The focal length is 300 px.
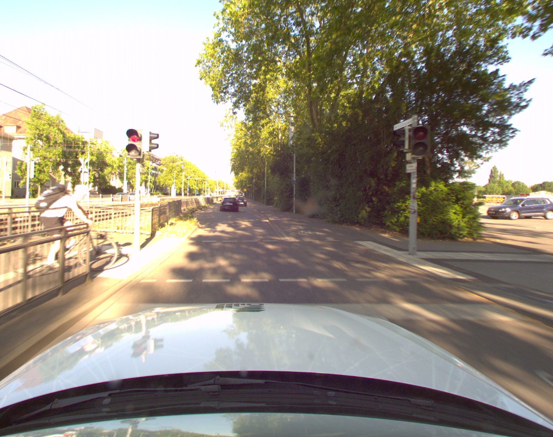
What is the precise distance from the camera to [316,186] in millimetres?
19177

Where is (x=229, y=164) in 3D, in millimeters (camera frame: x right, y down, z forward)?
(-10698, -11811, 64482)

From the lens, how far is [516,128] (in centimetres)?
974

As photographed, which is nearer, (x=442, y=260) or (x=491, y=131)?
(x=442, y=260)

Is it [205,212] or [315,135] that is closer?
[315,135]

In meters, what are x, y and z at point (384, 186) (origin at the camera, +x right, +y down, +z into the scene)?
(4.49, -1.40, 13.34)

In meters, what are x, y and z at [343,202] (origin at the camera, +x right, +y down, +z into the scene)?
(3.15, -0.80, 15.03)

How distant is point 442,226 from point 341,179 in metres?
5.51

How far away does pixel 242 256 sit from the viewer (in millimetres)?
7464

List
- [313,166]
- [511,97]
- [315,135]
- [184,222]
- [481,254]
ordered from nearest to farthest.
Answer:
[481,254]
[511,97]
[184,222]
[315,135]
[313,166]

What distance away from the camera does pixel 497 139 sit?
33.7 feet

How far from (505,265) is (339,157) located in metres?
9.27

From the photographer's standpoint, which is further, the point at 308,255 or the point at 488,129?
the point at 488,129

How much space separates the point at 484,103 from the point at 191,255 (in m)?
9.57

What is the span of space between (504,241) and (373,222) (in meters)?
4.24

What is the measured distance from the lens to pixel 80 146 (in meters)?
52.4

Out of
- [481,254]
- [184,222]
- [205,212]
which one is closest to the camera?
[481,254]

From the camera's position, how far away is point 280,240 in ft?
33.3

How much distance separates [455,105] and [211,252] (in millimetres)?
9990

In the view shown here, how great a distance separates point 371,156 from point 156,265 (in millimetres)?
10130

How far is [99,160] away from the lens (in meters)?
61.9

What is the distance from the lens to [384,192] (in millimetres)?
13489

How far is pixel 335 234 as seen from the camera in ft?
38.4
